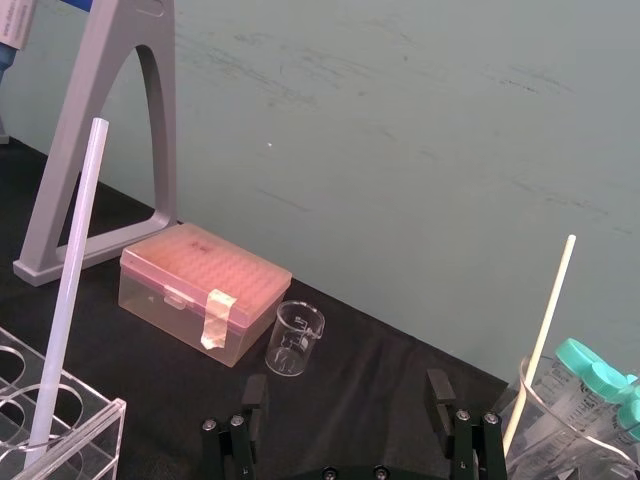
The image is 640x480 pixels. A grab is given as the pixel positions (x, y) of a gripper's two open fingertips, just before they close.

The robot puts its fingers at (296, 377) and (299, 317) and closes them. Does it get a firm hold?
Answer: Yes

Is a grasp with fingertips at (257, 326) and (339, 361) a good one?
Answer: No

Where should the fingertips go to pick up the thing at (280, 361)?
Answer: [[259, 352], [324, 345]]

